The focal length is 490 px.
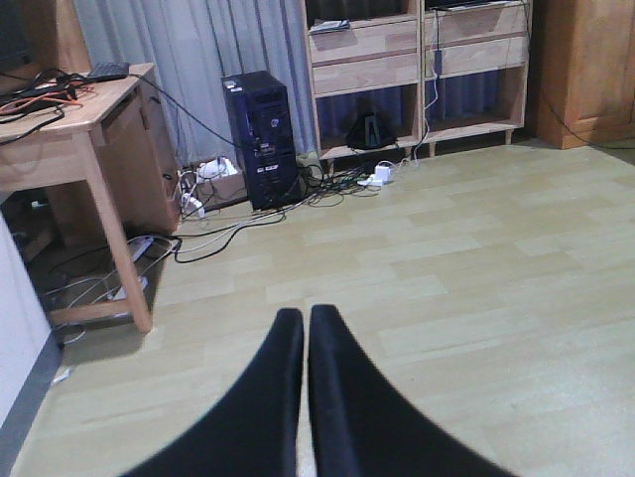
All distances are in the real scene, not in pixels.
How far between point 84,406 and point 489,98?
2769 millimetres

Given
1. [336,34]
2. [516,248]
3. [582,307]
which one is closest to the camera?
[582,307]

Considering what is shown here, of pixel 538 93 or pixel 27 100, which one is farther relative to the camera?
pixel 538 93

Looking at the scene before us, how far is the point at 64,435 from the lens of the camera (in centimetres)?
131.1

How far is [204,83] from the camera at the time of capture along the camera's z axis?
2837 millimetres

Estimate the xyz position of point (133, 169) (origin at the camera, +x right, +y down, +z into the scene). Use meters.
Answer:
(-0.771, -0.214, 2.205)

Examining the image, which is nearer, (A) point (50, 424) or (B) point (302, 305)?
(A) point (50, 424)

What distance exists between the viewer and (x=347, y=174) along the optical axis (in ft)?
8.925

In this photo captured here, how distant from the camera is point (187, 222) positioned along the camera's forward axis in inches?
96.43

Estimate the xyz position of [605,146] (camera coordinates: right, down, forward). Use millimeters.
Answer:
(1627, -382, 2673)

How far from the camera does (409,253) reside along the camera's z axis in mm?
1921

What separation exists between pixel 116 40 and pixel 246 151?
3.549 ft

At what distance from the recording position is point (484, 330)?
1477 mm

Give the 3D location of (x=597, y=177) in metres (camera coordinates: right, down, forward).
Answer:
(1.382, -0.188, 2.333)

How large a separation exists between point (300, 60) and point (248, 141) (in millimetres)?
837

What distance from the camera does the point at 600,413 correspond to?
1.165 metres

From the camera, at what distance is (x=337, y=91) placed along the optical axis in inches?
101.45

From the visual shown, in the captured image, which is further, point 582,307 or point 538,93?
point 538,93

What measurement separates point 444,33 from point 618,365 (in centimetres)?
182.0

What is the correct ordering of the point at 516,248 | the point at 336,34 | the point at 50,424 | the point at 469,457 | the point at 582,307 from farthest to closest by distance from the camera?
the point at 336,34, the point at 516,248, the point at 582,307, the point at 50,424, the point at 469,457

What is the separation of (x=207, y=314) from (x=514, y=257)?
113.1 centimetres

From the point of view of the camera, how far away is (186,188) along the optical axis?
2.554m

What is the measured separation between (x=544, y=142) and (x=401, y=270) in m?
1.569
